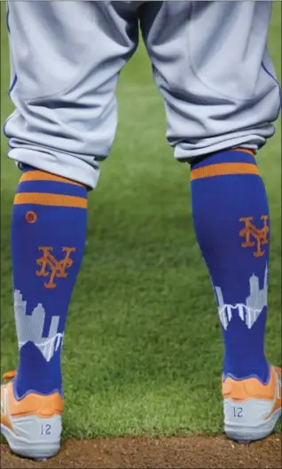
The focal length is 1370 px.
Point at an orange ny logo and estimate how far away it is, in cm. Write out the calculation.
Location: (254, 234)
Endpoints: (252, 216), (258, 256)
Size in the image = √((258 - 252)² + (256 - 216)²) = 40 px
True size ≈ 6.1 cm
Distance = focal length × true size / size in the image = 1370 × 6.1 / 40 = 208.9 cm
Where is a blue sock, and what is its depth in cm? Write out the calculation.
Location: (235, 254)
Endpoints: (224, 152), (249, 376)
Size in the image = √((249 - 224)² + (376 - 152)²) = 225 px
True size ≈ 34.3 cm
Distance = focal length × true size / size in the image = 1370 × 34.3 / 225 = 208.8 cm
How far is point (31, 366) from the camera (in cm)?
208.3
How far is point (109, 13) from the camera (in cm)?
198.2
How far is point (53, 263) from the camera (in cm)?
204.2
